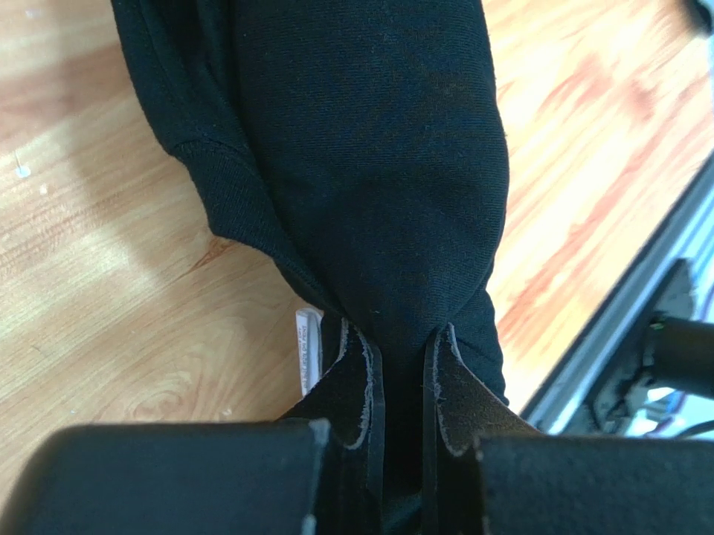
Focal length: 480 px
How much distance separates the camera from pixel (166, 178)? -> About 0.172m.
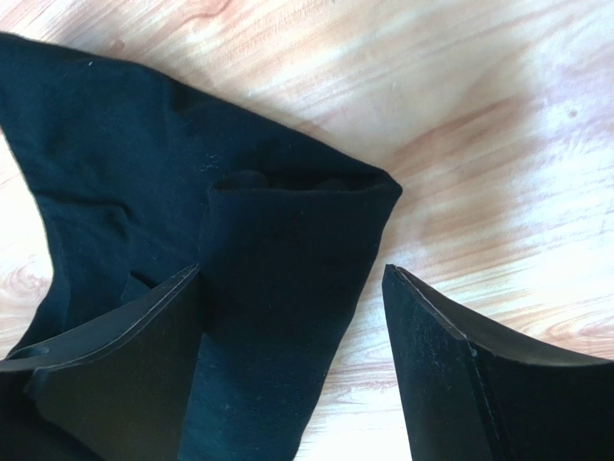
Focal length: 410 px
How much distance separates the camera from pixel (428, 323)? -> About 0.098m.
